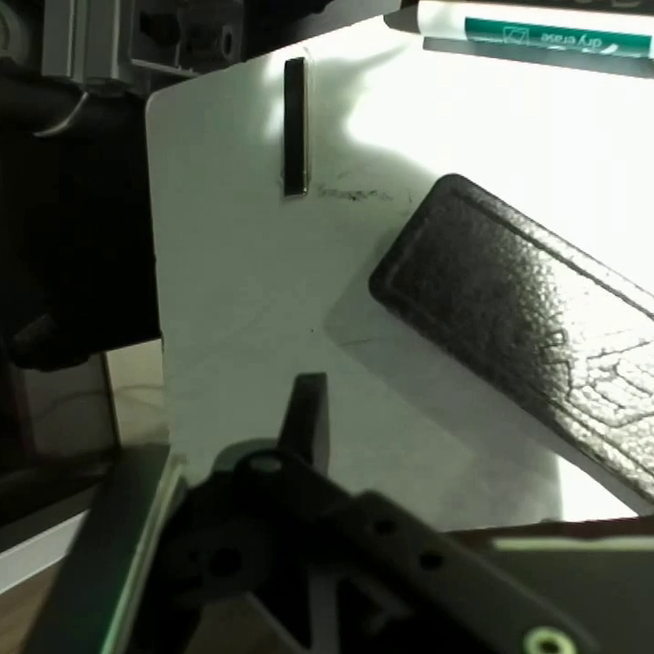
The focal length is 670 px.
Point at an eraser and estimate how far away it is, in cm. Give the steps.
Location: (485, 290)
Endpoints: (536, 418), (629, 281)
Apparent span = √((629 - 536)² + (418 - 281)²) = 166 px
Actual span ≈ 5.0 cm
Distance from the camera = focal length × actual span / apparent span = 670 × 5.0 / 166 = 20.2 cm
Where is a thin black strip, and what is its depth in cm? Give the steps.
Location: (295, 126)
Endpoints: (294, 58), (294, 195)
Apparent span = 195 - 58 = 137 px
Actual span ≈ 5.6 cm
Distance from the camera = focal length × actual span / apparent span = 670 × 5.6 / 137 = 27.4 cm
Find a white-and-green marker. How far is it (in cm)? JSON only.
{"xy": [575, 36], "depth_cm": 22.5}
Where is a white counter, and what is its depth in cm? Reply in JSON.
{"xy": [230, 272], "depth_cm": 27.4}
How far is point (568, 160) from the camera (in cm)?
23.5
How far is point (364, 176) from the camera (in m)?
0.257
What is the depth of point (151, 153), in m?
0.290
